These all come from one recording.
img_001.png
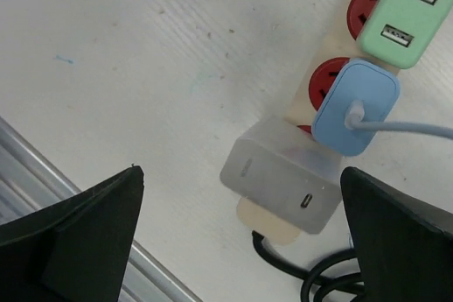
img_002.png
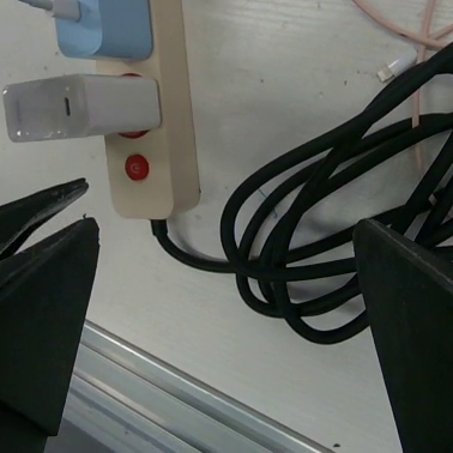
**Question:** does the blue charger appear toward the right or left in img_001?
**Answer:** right

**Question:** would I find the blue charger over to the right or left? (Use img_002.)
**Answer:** left

